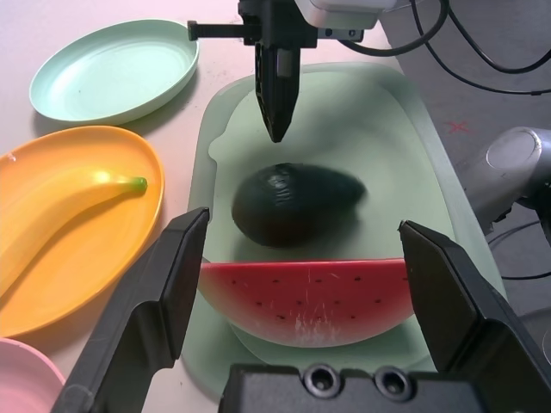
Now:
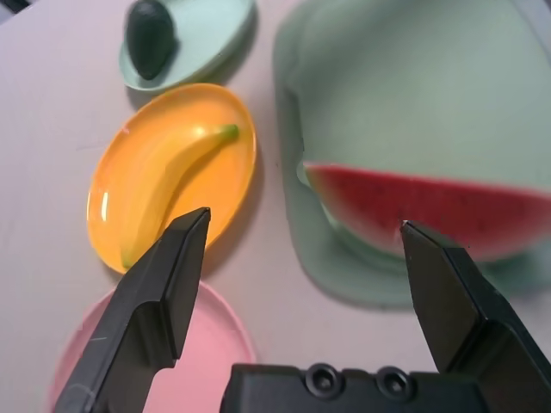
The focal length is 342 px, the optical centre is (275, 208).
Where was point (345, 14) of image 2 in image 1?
hidden
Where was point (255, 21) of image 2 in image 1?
[192, 83]
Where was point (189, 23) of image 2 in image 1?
[125, 68]
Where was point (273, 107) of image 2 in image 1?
[189, 170]
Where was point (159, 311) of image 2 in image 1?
on the gripper
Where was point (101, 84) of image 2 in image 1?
[2, 100]
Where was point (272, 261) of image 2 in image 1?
hidden
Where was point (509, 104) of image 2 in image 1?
[407, 218]
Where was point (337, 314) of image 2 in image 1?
out of view
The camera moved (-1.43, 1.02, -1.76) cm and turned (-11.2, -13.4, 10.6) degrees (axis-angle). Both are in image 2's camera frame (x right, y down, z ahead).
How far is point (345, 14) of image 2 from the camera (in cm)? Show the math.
Same point in image 1: hidden, so can't triangulate
Estimated depth ≈ 33.0 cm
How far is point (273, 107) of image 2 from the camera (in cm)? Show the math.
Same point in image 1: (189, 170)
Lens distortion: small
Corrected for the turn = (189, 170) rotated by (11.2, 13.4, -10.6) degrees = (257, 112)
Shift in x = 257 − 273 = -16 px
Pixels from centre = 257 − 275 = -18 px
Depth = (focal length × move right − pixels from centre × move ahead) / shift = (342 × (-1.43) − (-18) × (-1.76)) / (-16) = (-489.06 − 31.68) / (-16) = -520.74 / (-16) = 32.5 cm
